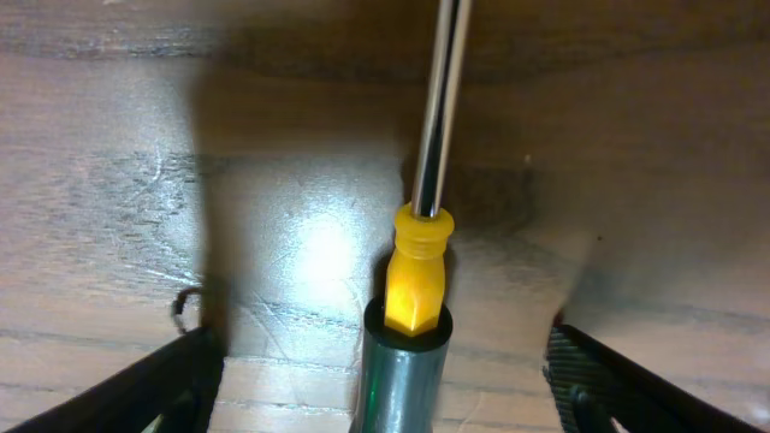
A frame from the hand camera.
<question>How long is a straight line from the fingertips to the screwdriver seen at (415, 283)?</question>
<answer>Roughly 0.034 metres.</answer>
